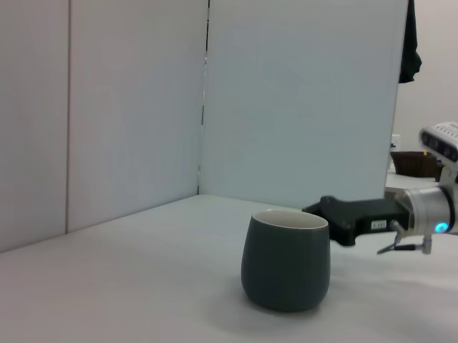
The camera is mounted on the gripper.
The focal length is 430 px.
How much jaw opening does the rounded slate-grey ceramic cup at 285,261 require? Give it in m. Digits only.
0.089
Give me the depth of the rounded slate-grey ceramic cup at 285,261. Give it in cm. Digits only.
42.8
